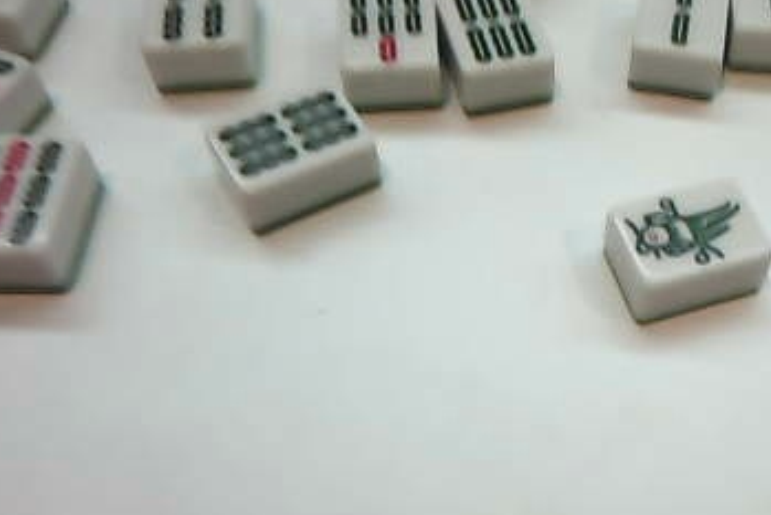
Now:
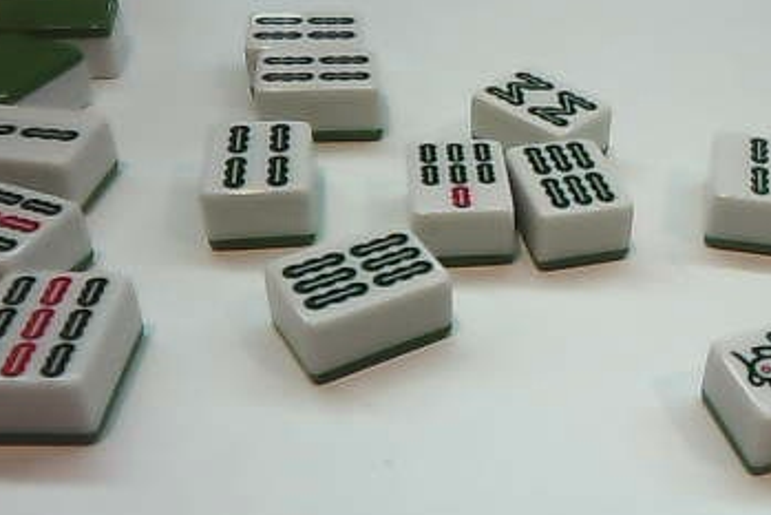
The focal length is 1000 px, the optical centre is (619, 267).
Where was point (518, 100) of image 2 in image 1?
out of view
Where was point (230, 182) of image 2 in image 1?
[169, 33]
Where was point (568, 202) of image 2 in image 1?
[491, 55]
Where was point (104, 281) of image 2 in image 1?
[59, 147]
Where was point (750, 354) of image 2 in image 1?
[641, 222]
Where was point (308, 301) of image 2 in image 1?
[241, 166]
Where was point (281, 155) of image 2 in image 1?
[216, 2]
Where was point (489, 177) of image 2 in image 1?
[416, 28]
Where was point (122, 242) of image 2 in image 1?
[76, 87]
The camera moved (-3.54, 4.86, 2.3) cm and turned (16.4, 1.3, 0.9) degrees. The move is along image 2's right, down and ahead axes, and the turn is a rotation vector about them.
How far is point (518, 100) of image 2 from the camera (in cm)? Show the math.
Same point in image 1: out of view, so can't triangulate
Depth ≈ 37.1 cm
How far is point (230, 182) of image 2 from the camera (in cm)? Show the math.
Same point in image 1: (169, 33)
Lens distortion: small
Without the rotation = (169, 33) rotated by (-16.4, -1.3, -0.9) degrees = (151, 330)
Disparity in y = 330 − 182 = 148 px
Pixels from centre = 330 − 267 = 63 px
Depth = (focal length × move down − pixels from centre × move ahead) / disparity = (1000 × 4.86 − 63 × 2.3) / 148 = (4860 − 144.9) / 148 = 4715.1 / 148 = 31.9 cm
